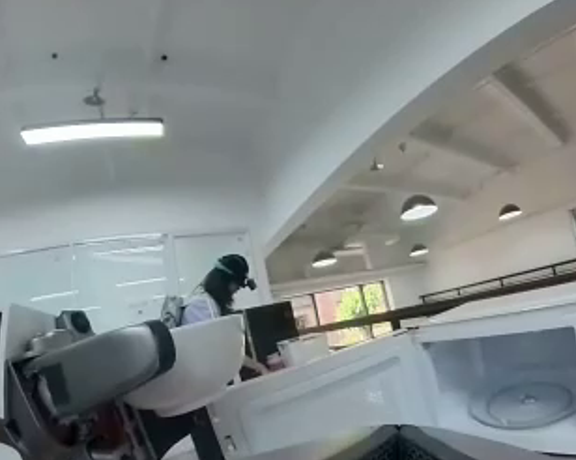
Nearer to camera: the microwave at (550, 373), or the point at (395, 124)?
That would be the microwave at (550, 373).
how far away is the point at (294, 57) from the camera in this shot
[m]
Depth: 3.184 meters.
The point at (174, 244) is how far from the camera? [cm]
389.4 centimeters or so.
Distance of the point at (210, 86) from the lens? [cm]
Roughly 342.3 centimeters from the viewpoint.
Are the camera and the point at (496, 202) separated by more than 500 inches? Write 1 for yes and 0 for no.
0
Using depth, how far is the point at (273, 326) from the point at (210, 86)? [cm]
Estimated: 282.1 centimeters.
